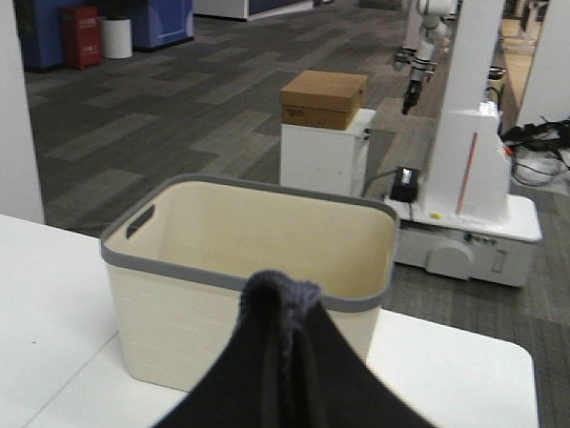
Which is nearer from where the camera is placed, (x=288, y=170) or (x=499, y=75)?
(x=288, y=170)

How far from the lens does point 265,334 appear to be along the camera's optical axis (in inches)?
3.74

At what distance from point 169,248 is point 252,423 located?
77.4 cm

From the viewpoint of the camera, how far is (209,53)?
620.2cm

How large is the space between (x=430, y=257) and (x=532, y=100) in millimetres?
1886

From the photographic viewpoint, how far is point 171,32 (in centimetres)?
653.0

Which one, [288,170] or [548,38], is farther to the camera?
[548,38]

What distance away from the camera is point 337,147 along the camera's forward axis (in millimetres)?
2216

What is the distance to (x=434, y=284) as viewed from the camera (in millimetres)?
2223

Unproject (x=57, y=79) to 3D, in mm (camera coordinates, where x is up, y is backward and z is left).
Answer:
(1306, -4996, 2206)

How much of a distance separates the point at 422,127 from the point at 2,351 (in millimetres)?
3614

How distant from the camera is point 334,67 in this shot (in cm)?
562.7

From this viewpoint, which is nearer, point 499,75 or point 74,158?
point 74,158

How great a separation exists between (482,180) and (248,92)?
307.4 cm

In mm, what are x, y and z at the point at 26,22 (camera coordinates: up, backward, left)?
(1825, -4896, 2459)

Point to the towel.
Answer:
(284, 381)

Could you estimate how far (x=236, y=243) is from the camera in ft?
2.737

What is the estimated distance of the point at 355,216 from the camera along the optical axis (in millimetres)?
764
